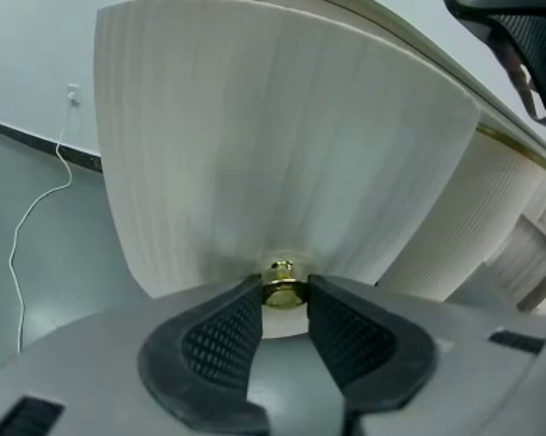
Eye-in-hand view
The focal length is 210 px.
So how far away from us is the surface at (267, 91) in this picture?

~8.3 centimetres

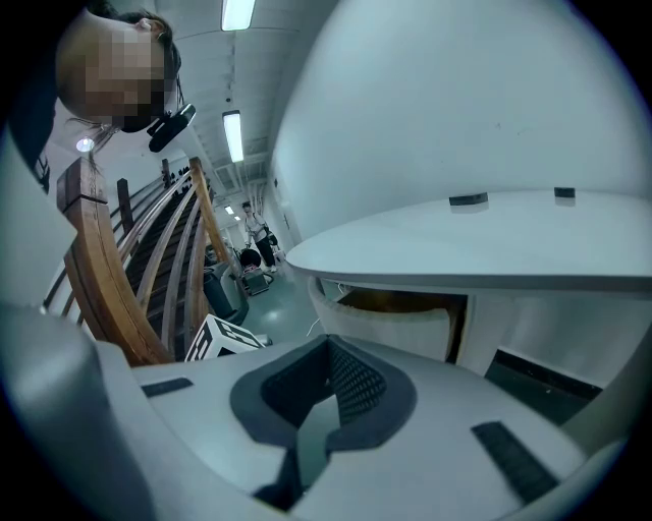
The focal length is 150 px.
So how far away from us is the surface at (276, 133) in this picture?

~182.8 centimetres

